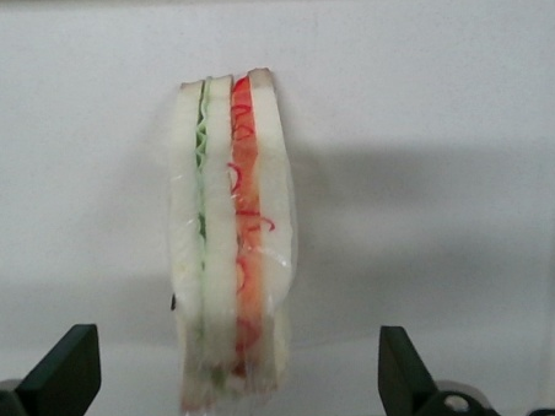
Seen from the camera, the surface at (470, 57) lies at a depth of 23.8 cm.
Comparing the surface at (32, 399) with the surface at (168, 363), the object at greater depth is the surface at (168, 363).
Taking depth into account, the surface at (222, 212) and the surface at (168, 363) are 13.0 cm apart.
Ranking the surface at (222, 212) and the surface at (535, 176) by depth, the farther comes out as the surface at (535, 176).
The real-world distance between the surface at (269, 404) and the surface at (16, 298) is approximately 15.7 cm.
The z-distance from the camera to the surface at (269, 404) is 28.9 cm.
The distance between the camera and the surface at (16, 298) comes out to 26.8 cm.
